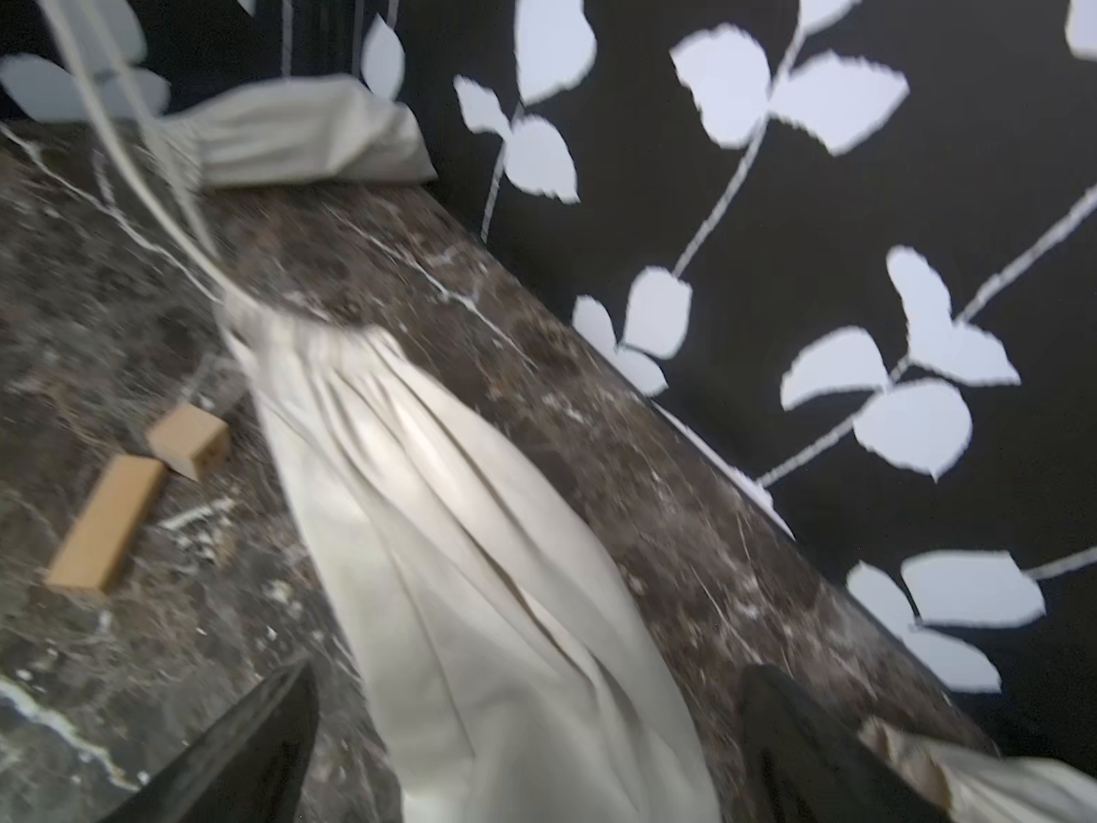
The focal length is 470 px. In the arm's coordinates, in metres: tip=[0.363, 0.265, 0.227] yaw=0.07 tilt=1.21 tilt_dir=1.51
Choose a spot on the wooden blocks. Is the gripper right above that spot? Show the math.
Wooden blocks: at (106, 522)
Where the gripper would land: (389, 792)
Error right in the picture ≈ -0.180 m
Error up in the picture ≈ 0.106 m
Picture right, in the arm's axes = (cos(yaw), sin(yaw)) = (cos(0.07), sin(0.07)) = (0.998, 0.070)
Picture up, in the arm's axes = (-sin(yaw), cos(yaw)) = (-0.070, 0.998)
Move = error right × picture right + error up × picture up = -0.180 × (0.998, 0.070) + 0.106 × (-0.070, 0.998) = (-0.187, 0.093) m
Target = tip + move = (0.363, 0.265) + (-0.187, 0.093) = (0.176, 0.358) m
Distance to move = √((-0.187)² + 0.093²) = 0.209 m
Lined up (within 0.02 m)? 0.209 ≥ 0.02, so no
